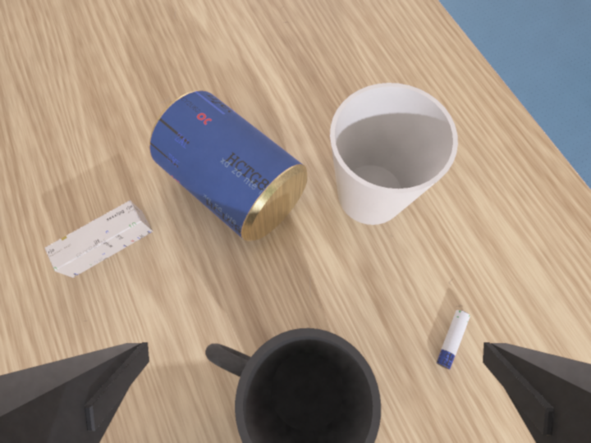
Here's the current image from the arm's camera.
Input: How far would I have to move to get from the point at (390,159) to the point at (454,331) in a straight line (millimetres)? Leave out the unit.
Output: 147
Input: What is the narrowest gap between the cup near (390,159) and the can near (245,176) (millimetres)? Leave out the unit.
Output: 22
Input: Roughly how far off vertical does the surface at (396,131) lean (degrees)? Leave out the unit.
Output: 8
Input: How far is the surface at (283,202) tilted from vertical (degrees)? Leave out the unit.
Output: 0
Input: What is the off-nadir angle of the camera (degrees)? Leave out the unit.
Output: 19
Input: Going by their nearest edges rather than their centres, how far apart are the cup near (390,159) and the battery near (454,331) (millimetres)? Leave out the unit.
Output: 87
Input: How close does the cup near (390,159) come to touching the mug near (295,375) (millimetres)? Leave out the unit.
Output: 91
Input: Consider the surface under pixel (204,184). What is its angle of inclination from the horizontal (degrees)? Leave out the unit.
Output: 52
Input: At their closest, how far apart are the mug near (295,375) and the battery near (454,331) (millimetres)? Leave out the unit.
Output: 67
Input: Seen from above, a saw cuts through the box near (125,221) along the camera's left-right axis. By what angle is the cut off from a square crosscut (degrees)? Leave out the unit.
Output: 61
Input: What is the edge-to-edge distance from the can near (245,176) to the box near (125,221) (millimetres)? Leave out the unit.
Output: 37
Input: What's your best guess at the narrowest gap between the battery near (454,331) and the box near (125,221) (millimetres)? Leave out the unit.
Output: 251
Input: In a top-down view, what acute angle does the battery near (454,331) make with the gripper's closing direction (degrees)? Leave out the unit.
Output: 63
